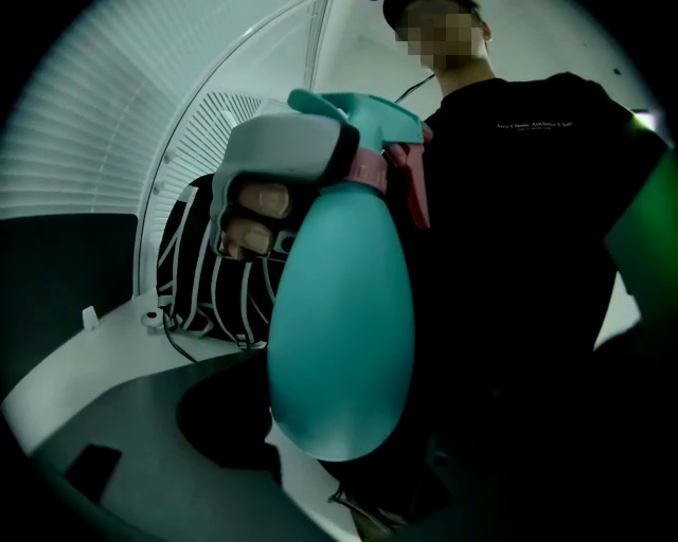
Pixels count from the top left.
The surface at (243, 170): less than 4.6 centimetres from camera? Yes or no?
no
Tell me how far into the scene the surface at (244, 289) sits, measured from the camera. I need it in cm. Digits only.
31.6
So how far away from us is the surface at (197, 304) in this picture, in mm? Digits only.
281
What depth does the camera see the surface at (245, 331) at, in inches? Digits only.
13.8
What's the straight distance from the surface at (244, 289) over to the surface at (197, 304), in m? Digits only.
0.116
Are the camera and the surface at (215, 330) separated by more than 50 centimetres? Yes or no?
no
